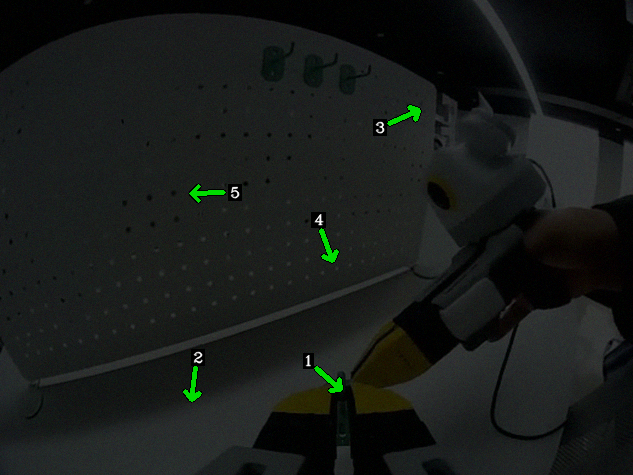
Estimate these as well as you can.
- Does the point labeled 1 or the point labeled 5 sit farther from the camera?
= point labeled 5
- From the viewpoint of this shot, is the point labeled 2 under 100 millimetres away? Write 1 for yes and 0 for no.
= 0
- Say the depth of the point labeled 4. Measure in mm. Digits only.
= 362
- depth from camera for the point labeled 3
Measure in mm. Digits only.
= 378
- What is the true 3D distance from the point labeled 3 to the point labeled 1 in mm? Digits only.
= 431
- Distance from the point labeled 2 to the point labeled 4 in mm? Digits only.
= 257
